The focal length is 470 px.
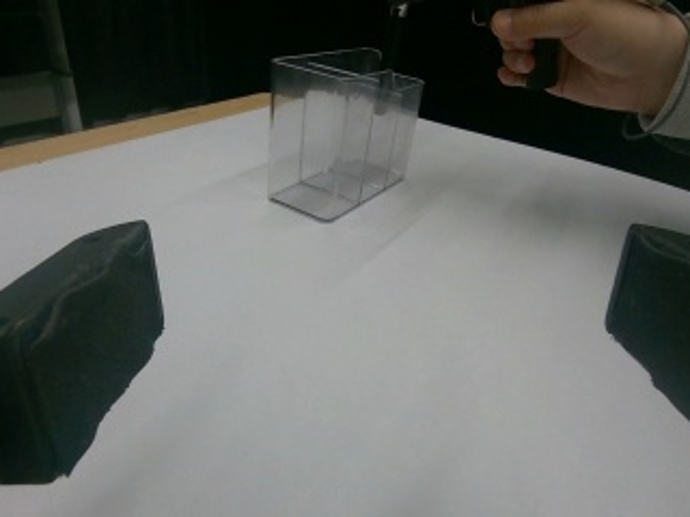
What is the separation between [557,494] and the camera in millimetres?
179

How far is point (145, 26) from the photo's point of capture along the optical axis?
232.5 centimetres

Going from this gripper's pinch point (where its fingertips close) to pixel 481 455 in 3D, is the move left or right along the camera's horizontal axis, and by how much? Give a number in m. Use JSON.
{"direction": "right", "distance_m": 0.050}

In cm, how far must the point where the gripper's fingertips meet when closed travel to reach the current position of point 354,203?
25.7

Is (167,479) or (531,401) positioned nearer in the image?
(167,479)

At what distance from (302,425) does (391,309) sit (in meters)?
0.094

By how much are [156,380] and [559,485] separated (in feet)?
0.565

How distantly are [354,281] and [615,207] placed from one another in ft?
0.964

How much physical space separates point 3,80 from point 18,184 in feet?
5.145

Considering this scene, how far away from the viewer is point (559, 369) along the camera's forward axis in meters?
0.239

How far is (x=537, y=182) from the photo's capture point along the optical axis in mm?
465

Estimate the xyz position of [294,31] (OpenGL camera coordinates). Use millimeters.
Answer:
(-127, 571, -1173)

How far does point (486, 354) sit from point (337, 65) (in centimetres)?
25.6

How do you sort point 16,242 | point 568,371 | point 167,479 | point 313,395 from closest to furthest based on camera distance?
point 167,479 < point 313,395 < point 568,371 < point 16,242

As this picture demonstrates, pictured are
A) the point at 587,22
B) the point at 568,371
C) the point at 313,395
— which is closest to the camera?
the point at 313,395

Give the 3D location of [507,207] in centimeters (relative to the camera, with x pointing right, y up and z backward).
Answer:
(14.1, 4.4, -40.4)

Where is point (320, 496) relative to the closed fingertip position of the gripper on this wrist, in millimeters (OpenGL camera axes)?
(-15, -91, -61)

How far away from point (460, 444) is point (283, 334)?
0.098m

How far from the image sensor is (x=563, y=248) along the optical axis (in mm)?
352

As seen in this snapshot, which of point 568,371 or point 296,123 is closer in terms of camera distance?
point 568,371

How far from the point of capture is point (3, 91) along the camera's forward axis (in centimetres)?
153.4

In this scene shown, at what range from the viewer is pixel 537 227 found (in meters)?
0.378

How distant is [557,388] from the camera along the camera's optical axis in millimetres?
227

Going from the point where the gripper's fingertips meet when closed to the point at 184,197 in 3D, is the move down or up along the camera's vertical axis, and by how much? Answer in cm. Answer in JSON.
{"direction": "up", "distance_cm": 4.1}

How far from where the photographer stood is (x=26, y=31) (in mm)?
1694

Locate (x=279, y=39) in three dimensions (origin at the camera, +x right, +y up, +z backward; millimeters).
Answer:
(-171, 571, -1220)
